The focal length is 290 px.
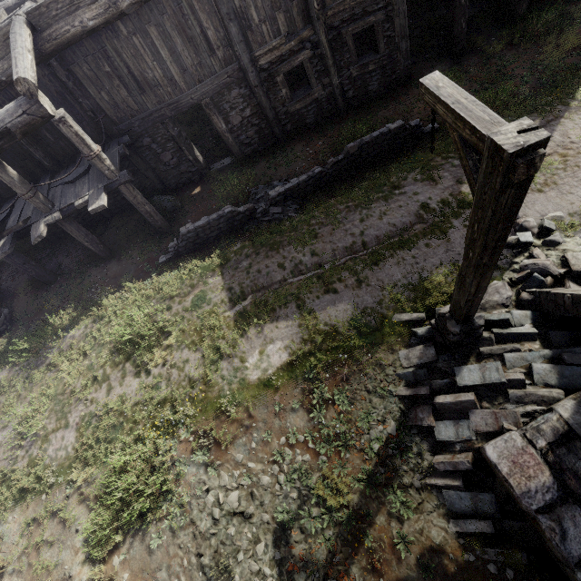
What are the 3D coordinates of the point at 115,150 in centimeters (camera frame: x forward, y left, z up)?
(919, 553, 444)

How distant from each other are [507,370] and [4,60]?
13653 millimetres

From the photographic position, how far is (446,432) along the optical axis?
513 centimetres

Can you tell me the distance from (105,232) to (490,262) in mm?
12517

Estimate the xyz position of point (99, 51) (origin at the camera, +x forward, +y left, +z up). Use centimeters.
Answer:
(796, 524, 656)

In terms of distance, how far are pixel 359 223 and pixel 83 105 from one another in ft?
29.3

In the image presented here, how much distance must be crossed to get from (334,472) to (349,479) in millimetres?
297

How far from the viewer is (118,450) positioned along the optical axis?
20.7 ft

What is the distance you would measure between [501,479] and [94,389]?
357 inches

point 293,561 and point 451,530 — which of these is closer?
point 451,530

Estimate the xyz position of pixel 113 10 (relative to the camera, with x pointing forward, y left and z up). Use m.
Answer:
(7.39, 4.49, 7.12)

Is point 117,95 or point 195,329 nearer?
point 195,329

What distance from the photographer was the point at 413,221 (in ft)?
25.1

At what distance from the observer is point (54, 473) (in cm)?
698

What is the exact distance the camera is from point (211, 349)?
24.3 ft

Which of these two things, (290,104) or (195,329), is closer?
(195,329)

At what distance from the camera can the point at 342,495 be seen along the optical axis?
5.29 metres

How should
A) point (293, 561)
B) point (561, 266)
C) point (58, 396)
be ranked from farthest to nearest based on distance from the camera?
point (58, 396)
point (561, 266)
point (293, 561)

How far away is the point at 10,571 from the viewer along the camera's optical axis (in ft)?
20.3

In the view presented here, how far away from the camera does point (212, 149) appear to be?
39.6 ft

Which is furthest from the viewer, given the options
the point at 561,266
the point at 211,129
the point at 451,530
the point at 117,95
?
the point at 211,129

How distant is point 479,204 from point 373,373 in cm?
429

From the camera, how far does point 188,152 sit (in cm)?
1053
